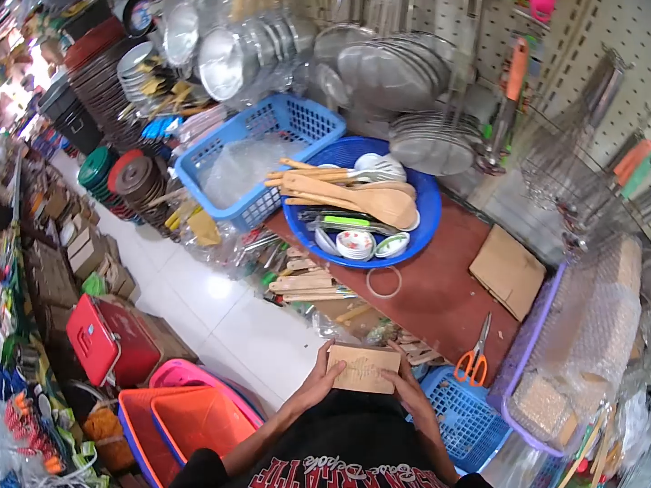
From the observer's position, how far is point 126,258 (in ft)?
5.605

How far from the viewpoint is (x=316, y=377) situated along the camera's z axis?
0.468 m

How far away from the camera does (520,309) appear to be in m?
0.555

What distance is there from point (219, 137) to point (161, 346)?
3.307 ft

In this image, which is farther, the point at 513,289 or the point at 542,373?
the point at 513,289

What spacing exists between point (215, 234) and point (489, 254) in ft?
3.158

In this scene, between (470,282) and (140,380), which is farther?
(140,380)

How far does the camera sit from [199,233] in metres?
1.054

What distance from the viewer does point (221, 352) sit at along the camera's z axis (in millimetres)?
1425

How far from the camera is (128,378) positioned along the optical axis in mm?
870

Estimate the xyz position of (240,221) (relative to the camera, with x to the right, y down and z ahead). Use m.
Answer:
(-0.206, -0.055, 0.655)

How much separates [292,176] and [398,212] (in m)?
0.260

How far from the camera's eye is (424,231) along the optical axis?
59.0cm

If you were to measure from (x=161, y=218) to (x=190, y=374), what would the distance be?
803 millimetres

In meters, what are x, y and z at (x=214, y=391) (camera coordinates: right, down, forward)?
(-0.547, 0.711, 1.134)

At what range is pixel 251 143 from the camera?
0.775 meters

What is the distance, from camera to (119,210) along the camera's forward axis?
4.784 feet

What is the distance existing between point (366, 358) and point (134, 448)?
85.9 centimetres

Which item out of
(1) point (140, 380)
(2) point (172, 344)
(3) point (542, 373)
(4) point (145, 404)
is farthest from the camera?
(2) point (172, 344)

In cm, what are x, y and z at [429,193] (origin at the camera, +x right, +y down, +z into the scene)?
(24.0, -12.0, 60.6)

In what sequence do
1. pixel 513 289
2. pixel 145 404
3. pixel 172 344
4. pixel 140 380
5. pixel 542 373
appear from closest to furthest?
pixel 542 373 → pixel 513 289 → pixel 145 404 → pixel 140 380 → pixel 172 344

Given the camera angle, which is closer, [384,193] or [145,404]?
[384,193]

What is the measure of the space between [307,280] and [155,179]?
2.825 ft
